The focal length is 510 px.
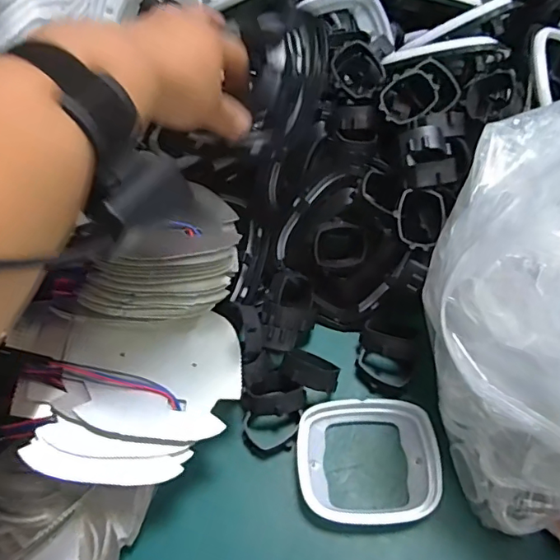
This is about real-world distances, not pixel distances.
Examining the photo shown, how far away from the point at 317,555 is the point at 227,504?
0.077m

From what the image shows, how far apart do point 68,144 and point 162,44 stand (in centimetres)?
9.1

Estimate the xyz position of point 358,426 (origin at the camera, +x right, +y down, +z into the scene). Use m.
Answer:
(0.065, 0.120, 0.418)

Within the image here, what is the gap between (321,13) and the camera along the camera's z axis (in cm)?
52.2

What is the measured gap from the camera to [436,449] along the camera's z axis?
1.274 feet

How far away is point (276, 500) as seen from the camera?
0.394 metres

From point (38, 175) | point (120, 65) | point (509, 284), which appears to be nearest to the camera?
point (38, 175)

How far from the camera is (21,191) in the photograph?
212 mm

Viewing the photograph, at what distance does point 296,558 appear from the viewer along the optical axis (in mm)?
381

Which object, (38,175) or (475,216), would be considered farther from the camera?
(475,216)

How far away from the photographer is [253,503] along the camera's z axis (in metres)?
0.394

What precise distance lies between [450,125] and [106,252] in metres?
0.278

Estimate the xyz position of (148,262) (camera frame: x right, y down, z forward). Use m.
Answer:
(-0.089, -0.012, 0.345)

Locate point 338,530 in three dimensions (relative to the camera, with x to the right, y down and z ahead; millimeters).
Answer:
(44, 187, 380)

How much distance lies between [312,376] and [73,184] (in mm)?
244

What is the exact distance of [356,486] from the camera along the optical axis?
391 mm

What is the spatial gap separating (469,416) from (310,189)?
227 mm

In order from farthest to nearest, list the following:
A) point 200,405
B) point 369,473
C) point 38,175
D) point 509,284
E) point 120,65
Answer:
1. point 369,473
2. point 200,405
3. point 509,284
4. point 120,65
5. point 38,175

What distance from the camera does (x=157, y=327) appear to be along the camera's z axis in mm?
384

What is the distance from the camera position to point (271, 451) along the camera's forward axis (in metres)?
0.402

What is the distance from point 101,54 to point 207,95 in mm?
87

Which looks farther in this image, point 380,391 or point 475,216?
point 380,391
